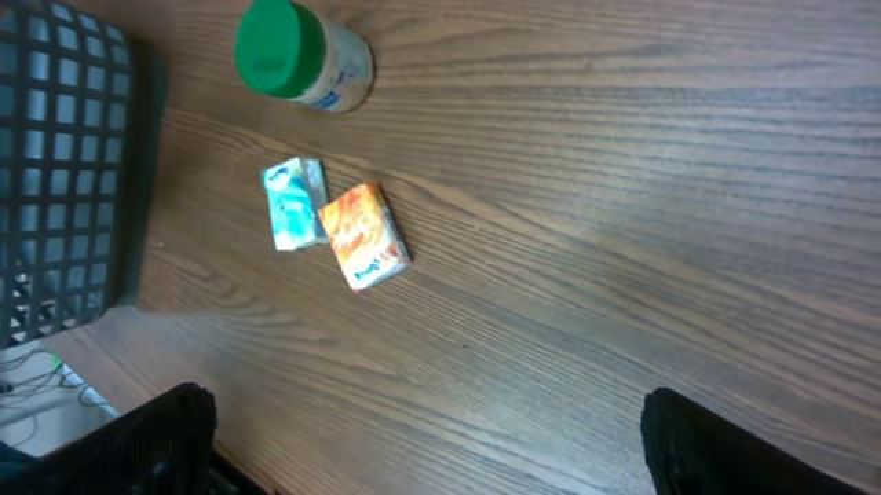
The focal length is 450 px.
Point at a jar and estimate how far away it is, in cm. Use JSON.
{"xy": [304, 61], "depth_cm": 29.8}
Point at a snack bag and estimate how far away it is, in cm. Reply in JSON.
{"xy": [355, 217], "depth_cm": 35.1}
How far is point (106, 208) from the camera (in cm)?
49.0
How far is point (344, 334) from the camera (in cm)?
40.4
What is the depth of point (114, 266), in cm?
52.8
